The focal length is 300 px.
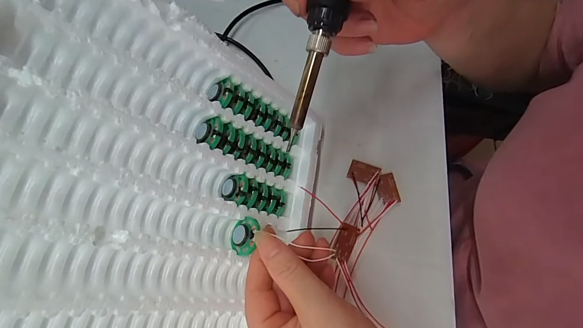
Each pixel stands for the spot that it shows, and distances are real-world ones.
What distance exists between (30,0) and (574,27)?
386 millimetres

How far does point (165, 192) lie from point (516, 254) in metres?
0.231

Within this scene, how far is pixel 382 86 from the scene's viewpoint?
321 mm

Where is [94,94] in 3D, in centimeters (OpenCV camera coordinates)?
(-11.9, -4.2, 18.0)

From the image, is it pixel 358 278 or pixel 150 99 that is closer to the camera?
pixel 150 99

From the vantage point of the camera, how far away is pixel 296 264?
18.8cm

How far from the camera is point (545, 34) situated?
279mm

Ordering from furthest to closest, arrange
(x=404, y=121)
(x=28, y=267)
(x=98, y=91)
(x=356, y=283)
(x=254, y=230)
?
(x=404, y=121) > (x=356, y=283) > (x=254, y=230) > (x=98, y=91) > (x=28, y=267)

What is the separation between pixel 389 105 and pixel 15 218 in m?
0.307

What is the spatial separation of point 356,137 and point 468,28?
0.129 m

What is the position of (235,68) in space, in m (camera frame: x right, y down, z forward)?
(-0.040, -0.070, 0.217)

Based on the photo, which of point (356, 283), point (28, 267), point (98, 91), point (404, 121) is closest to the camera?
point (28, 267)

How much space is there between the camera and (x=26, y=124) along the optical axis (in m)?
0.155

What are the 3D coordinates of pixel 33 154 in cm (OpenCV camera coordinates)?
(-12.0, -0.5, 13.9)

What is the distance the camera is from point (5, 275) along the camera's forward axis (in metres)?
0.140

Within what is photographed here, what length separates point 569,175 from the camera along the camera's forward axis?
0.177 meters

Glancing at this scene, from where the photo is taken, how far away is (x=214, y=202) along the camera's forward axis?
0.681ft

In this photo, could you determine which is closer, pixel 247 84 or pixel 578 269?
pixel 578 269

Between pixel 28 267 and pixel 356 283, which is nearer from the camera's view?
pixel 28 267

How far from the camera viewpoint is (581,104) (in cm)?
19.1

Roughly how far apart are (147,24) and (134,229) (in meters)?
0.127

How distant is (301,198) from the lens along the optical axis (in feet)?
0.854
